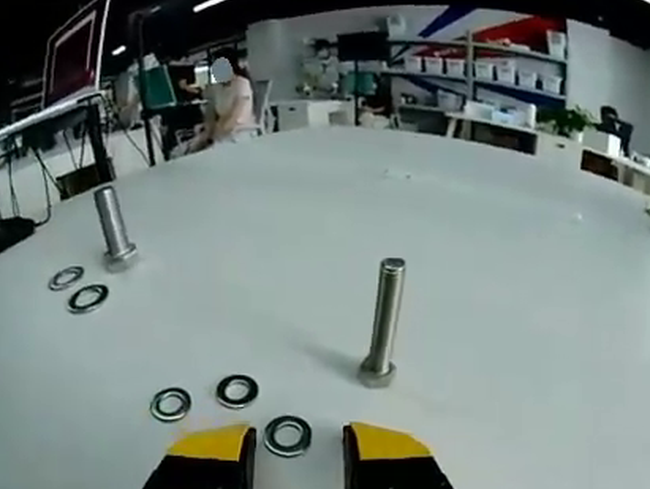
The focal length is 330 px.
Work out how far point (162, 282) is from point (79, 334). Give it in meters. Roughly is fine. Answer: Approx. 0.07 meters
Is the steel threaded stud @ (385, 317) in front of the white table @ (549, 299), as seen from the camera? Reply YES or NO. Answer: YES
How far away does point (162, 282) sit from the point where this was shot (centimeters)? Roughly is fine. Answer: Approx. 21 centimeters
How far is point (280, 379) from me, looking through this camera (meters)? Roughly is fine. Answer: Approx. 0.14 meters
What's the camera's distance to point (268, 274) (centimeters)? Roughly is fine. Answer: Approx. 22 centimeters
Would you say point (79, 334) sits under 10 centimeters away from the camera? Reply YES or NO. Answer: NO
